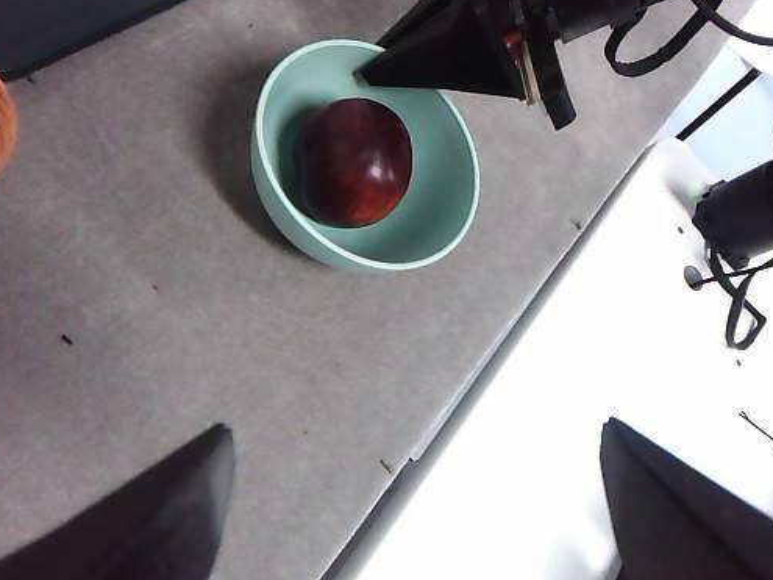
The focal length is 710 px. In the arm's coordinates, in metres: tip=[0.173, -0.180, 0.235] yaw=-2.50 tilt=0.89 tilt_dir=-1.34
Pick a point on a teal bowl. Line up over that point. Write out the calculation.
Teal bowl: pixel (430, 221)
Going straight down, the gripper lands at: (190, 536)
Gap right in the image: about 0.096 m
Gap up in the image: about 0.158 m
Image right, in the arm's axes = (cos(yaw), sin(yaw)) = (cos(-2.50), sin(-2.50)) = (-0.801, -0.598)
Image up, in the arm's axes = (-sin(yaw), cos(yaw)) = (0.598, -0.801)
Move = gap right * image right + gap up * image up = 0.096 * (-0.801, -0.598) + 0.158 * (0.598, -0.801) = (0.018, -0.184) m
Goal = tip + move = (0.173, -0.180) + (0.018, -0.184) = (0.191, -0.364) m
Length of the move = sqrt(0.018^2 + (-0.184)^2) = 0.185 m
Already lined up (within 0.02 m)? 0.185 >= 0.02, so no
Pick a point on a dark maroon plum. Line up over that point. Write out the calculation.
Dark maroon plum: pixel (353, 147)
Going straight down, the gripper lands at: (190, 536)
Gap right in the image: about 0.041 m
Gap up in the image: about 0.170 m
Image right, in the arm's axes = (cos(yaw), sin(yaw)) = (cos(-2.50), sin(-2.50)) = (-0.801, -0.598)
Image up, in the arm's axes = (-sin(yaw), cos(yaw)) = (0.598, -0.801)
Move = gap right * image right + gap up * image up = 0.041 * (-0.801, -0.598) + 0.170 * (0.598, -0.801) = (0.069, -0.161) m
Goal = tip + move = (0.173, -0.180) + (0.069, -0.161) = (0.242, -0.341) m
Length of the move = sqrt(0.069^2 + (-0.161)^2) = 0.175 m
Already lined up (within 0.02 m)? 0.175 >= 0.02, so no
